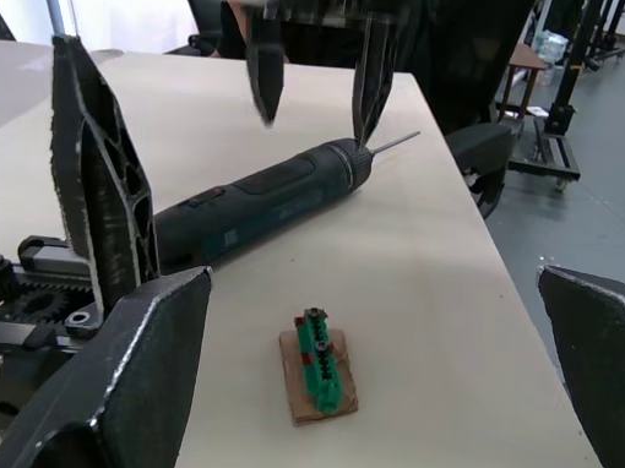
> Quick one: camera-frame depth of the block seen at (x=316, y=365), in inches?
7.5 in
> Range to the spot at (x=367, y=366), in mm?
214 mm
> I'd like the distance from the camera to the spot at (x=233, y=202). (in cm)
26.6 cm
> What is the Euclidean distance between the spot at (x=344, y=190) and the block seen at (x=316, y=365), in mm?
159 mm
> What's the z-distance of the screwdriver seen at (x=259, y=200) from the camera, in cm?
27.6 cm
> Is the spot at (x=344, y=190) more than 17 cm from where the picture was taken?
yep
